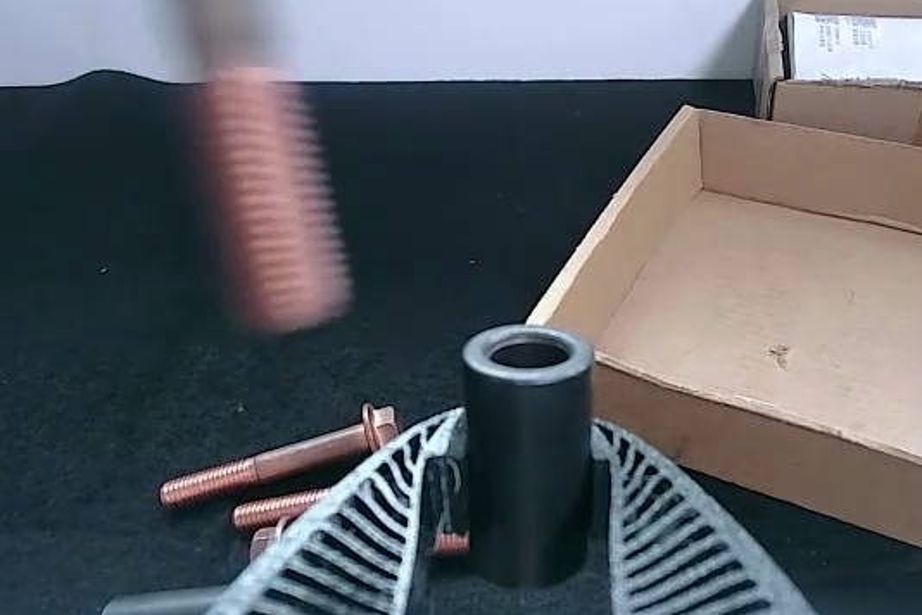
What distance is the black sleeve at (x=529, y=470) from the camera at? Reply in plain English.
About 11 cm from the camera.
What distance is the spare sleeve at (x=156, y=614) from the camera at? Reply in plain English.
About 21 cm from the camera.
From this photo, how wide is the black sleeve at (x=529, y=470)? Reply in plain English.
I'd say 2 cm.
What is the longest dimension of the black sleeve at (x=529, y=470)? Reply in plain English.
4 cm.
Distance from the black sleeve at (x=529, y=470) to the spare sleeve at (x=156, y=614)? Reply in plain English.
~15 cm
